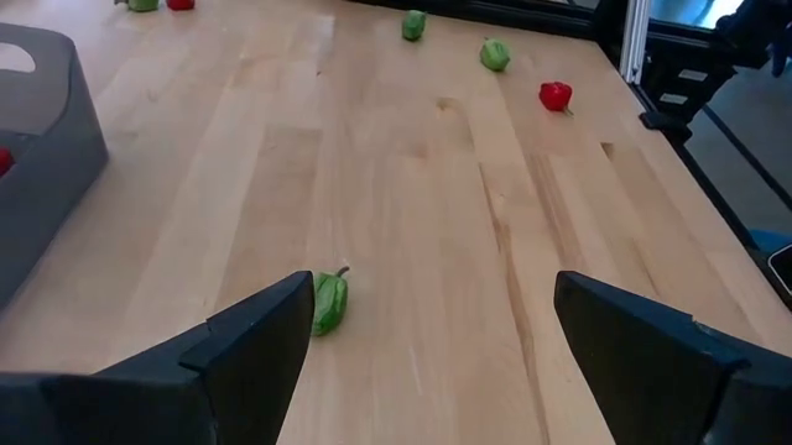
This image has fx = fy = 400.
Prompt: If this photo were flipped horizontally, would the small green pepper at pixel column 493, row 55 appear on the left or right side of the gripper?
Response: left

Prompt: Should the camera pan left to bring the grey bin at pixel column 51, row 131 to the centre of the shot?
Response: yes

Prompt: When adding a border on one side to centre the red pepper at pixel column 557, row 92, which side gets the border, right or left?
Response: right

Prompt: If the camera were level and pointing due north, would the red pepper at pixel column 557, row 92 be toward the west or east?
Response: east

